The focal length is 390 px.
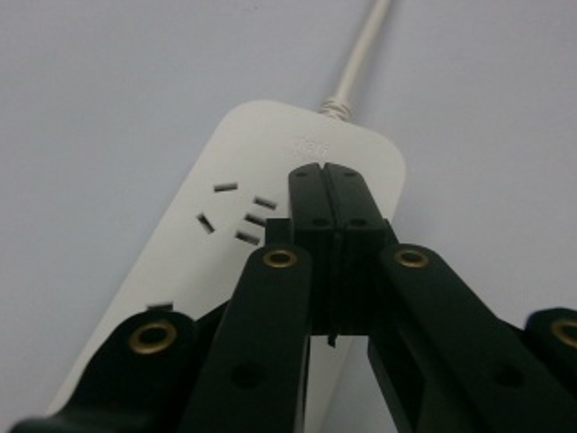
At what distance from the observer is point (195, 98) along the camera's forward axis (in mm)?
185

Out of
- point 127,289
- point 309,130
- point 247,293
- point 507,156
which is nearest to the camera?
point 247,293

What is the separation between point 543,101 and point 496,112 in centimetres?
2.3

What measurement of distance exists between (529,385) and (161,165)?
154 millimetres

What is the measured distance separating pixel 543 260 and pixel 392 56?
116 millimetres

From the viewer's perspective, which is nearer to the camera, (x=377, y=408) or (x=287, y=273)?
(x=287, y=273)

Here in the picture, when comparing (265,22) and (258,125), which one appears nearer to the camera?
(258,125)

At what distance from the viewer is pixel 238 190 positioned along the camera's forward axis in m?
0.127

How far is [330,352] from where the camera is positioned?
9.6 cm

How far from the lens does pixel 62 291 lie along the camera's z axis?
0.485ft

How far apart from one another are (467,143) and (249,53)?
0.113 m

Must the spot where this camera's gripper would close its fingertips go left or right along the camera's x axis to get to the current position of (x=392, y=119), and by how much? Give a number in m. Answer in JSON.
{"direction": "right", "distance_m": 0.035}

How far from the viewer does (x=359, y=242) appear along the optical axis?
8.2cm

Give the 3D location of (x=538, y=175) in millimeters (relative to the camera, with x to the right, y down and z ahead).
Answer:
(104, -17, 160)

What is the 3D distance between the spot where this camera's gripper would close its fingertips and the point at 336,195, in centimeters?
1.8

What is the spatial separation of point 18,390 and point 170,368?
0.374ft

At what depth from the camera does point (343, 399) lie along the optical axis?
0.422 ft

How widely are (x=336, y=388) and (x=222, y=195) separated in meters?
0.074

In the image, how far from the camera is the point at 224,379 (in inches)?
2.01

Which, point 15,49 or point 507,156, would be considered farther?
point 15,49

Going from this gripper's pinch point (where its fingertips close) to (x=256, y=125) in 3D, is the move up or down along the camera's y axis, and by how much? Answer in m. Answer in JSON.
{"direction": "up", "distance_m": 0.034}

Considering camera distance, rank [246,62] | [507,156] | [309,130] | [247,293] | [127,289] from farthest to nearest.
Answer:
[246,62] > [507,156] > [309,130] > [127,289] > [247,293]

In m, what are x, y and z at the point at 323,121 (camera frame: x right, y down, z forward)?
(0.012, -0.033, 0.137)

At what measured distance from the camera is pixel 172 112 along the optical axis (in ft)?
0.598

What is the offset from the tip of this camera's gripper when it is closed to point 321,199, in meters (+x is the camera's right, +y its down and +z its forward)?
(-0.004, -0.006, -0.018)

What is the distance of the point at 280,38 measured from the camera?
0.654 feet

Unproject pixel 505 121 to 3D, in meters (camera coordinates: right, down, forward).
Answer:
(0.097, -0.042, 0.173)
